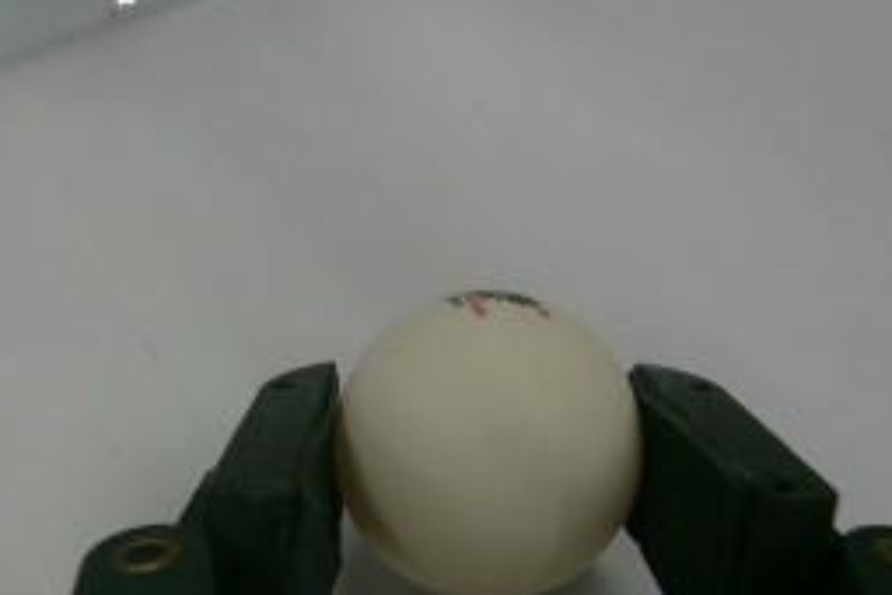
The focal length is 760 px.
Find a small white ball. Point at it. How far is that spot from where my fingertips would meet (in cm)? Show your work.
Where the fingertips would meet: pixel (482, 424), depth ≈ 11.2 cm
Small white ball: pixel (487, 446), depth ≈ 7.2 cm
Forward = object depth − fingertip depth = 7.2 − 11.2 = -4.0 cm
Right of the fingertips ≈ -0.3 cm
Down from the fingertips ≈ 0.0 cm
Total distance = √(forward² + right² + down²) = √((-4.0)² + (-0.3)² + 0.0²) = 4.0 cm
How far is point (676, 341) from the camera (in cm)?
13.6
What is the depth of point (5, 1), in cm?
16.0
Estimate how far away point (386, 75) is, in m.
0.160
